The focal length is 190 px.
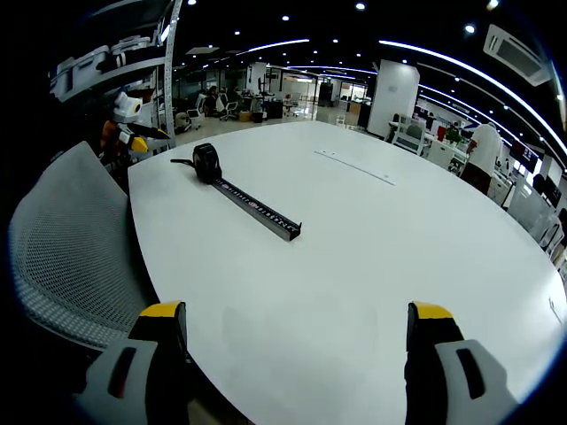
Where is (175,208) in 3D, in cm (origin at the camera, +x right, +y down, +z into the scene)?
(-23.3, -1.9, 33.3)

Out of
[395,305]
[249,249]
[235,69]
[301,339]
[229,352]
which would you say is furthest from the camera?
[235,69]

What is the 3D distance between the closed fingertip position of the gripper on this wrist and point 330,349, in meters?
0.101

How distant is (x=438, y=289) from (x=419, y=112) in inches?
270.39

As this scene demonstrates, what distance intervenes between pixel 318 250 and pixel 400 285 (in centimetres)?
14.2

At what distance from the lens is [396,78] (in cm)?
349.2

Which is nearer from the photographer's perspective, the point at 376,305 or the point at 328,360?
the point at 328,360

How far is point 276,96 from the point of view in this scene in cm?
518.5

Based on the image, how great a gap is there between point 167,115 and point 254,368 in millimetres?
1287

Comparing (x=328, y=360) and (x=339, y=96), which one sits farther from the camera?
(x=339, y=96)

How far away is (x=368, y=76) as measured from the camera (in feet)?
15.409

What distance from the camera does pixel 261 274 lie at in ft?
0.788

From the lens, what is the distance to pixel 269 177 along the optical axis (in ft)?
1.489

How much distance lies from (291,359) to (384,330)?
0.386ft

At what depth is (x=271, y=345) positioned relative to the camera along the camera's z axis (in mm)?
167

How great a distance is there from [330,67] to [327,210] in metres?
7.376

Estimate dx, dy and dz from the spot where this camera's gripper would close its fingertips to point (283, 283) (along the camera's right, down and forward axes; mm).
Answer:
(-12, 24, 106)

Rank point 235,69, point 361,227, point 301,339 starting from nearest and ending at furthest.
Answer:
point 301,339 → point 361,227 → point 235,69

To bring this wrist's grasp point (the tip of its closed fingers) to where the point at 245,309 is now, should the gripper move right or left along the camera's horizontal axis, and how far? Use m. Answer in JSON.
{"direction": "left", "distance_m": 0.056}

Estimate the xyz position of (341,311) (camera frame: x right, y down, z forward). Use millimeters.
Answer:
(63, 115, 204)

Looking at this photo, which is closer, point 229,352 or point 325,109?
point 229,352

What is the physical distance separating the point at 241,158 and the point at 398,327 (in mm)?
568

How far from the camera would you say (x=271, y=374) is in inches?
5.54

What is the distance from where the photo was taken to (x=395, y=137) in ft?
8.006

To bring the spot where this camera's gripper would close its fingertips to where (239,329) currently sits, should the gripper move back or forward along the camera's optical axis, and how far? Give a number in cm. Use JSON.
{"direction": "forward", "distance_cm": 5.1}

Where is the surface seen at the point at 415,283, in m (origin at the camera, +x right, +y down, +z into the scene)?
(0.197, 0.104, 0.235)

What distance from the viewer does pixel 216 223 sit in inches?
12.18
